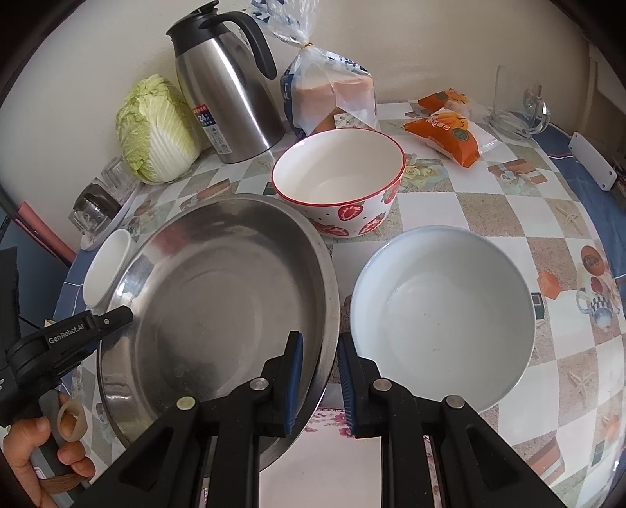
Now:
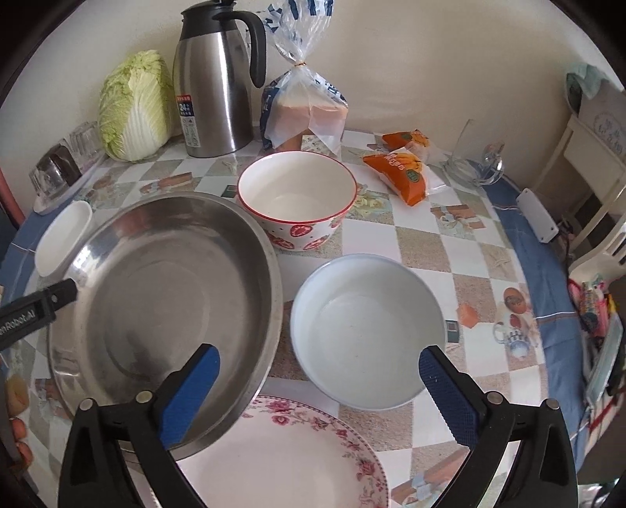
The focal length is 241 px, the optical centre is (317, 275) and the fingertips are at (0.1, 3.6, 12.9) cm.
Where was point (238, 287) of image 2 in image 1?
[290, 288]
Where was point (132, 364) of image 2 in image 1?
[184, 383]
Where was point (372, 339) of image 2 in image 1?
[451, 327]
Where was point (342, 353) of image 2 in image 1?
[418, 348]
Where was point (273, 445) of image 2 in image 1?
[341, 460]
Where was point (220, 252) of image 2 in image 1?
[266, 253]
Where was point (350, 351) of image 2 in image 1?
[427, 344]
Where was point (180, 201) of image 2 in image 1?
[215, 207]
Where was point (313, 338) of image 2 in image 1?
[382, 337]
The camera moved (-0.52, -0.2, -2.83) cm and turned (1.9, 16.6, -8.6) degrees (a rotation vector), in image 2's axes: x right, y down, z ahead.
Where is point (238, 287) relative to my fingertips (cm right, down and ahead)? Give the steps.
In image 1: (290, 288)
Lens distortion: too large to triangulate
Estimated depth ~ 18.4 cm
Right of the camera ~ -6.2 cm
Down from the camera ~ 1.0 cm
Offset = (right, down, depth) - fingertips = (-6.2, 1.0, 18.4) - (0.1, 3.6, 12.9) = (-6.3, -2.6, 5.5) cm
Would closing now pinch that exact spot? no
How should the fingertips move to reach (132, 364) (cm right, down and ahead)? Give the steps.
In image 1: (184, 383)
Lens distortion: too large to triangulate
Estimated depth ~ 14.3 cm
Right of the camera ~ -15.1 cm
Down from the camera ~ 7.3 cm
Offset = (right, down, depth) - fingertips = (-15.1, 7.3, 14.3) - (0.1, 3.6, 12.9) = (-15.2, 3.7, 1.4) cm
Would closing now pinch that exact spot? no
